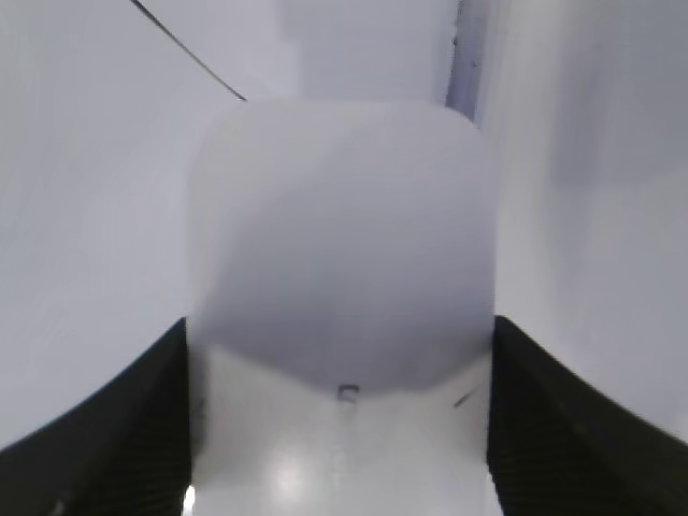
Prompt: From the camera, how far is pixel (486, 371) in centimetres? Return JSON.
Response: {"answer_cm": 10.8}

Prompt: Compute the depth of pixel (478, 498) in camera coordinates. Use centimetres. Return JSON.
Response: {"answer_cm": 10.9}

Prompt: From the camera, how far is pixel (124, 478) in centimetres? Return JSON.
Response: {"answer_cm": 7.3}

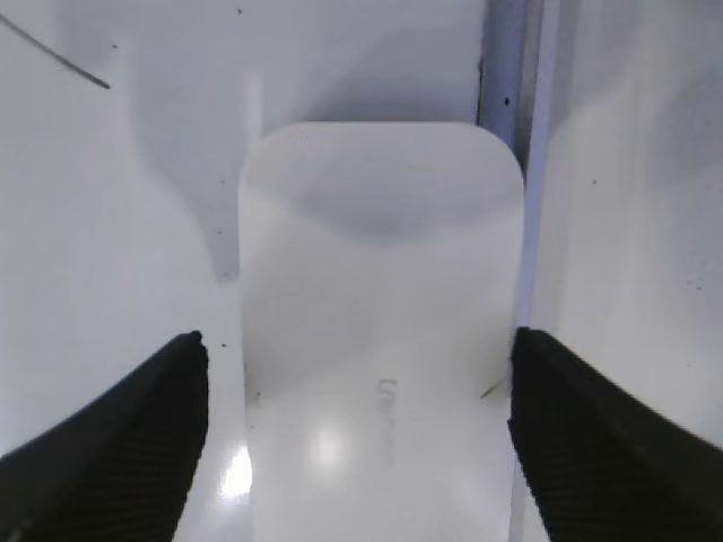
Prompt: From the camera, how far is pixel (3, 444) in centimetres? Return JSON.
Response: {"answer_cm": 16.1}

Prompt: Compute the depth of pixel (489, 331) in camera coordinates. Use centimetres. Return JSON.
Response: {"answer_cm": 12.7}

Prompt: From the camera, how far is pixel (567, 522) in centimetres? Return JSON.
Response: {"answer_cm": 9.5}

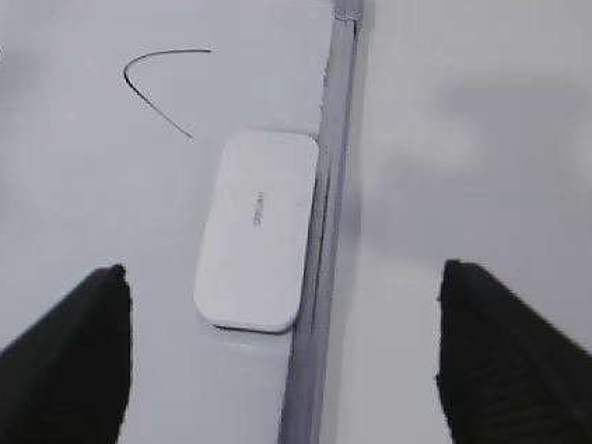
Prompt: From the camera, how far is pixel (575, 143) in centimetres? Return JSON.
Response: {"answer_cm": 47.4}

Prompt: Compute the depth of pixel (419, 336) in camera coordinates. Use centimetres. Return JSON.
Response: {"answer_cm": 40.9}

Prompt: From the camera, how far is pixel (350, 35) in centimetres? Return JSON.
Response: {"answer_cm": 52.3}

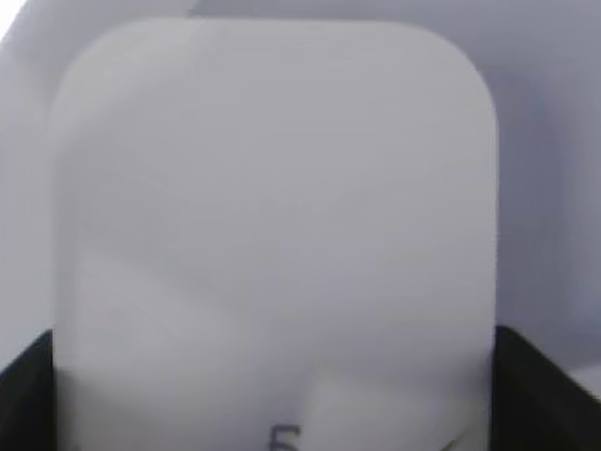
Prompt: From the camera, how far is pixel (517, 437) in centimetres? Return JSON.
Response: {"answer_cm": 9.8}

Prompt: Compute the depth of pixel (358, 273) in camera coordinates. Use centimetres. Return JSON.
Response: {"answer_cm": 10.1}

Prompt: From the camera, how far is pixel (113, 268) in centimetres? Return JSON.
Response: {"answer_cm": 9.9}

